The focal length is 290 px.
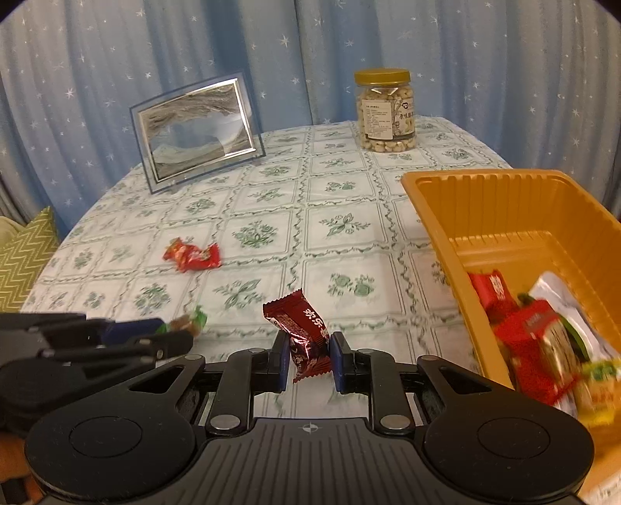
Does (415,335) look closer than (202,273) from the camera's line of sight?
Yes

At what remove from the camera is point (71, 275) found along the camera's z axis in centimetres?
33.3

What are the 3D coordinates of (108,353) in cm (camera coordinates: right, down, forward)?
(-10.2, 4.3, 11.8)

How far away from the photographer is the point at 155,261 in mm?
318

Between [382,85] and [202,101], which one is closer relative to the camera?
[382,85]

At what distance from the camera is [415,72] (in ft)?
1.80

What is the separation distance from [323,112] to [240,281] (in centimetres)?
55.3

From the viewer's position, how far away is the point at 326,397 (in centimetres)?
17.4

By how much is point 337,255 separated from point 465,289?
0.15m

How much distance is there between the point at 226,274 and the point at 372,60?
65.3 cm

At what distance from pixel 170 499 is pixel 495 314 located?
21.0 centimetres

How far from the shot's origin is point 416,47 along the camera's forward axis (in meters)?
0.51

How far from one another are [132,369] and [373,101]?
1.505 ft

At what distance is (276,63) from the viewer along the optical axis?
1.775 feet

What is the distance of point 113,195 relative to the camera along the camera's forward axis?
1.738 ft

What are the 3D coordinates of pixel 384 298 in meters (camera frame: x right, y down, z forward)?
(0.060, 0.024, 0.227)

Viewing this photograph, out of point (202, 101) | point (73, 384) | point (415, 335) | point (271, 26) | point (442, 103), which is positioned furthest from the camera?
point (442, 103)

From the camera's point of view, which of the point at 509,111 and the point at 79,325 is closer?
the point at 79,325

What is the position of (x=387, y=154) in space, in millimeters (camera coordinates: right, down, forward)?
(125, -185, 431)

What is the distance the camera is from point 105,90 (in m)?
0.57

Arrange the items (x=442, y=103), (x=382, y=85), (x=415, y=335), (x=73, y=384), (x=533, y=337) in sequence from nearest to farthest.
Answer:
(x=73, y=384) → (x=533, y=337) → (x=415, y=335) → (x=382, y=85) → (x=442, y=103)

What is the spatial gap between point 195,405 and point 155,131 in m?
0.50

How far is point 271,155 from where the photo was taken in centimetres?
50.6
